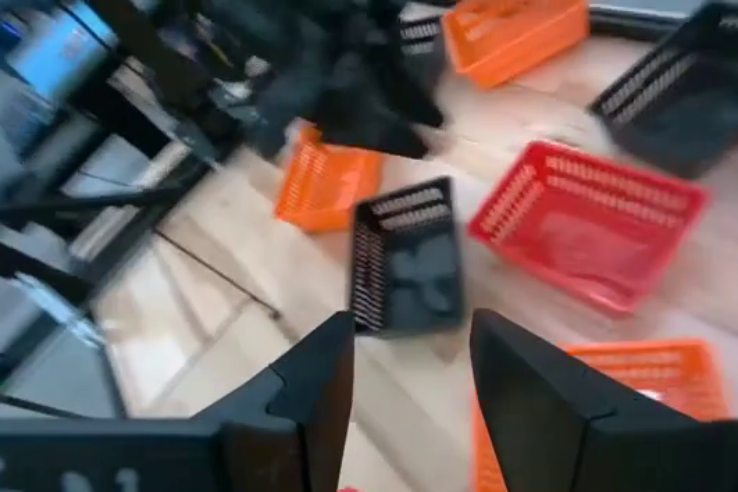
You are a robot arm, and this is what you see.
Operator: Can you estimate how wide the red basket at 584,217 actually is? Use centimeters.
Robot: I'd put it at 15.1 cm.
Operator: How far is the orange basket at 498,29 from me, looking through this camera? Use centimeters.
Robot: The depth is 58.7 cm.
